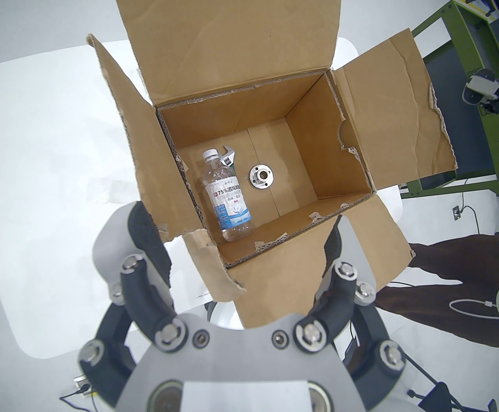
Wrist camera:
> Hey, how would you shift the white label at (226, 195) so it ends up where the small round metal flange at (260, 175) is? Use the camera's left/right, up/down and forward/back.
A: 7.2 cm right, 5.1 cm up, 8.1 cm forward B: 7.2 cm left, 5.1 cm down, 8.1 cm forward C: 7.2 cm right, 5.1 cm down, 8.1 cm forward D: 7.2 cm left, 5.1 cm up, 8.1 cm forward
A: 7.2 cm right, 5.1 cm up, 8.1 cm forward
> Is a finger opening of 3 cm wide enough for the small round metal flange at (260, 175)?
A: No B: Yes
A: No
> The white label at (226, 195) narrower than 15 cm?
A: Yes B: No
A: Yes
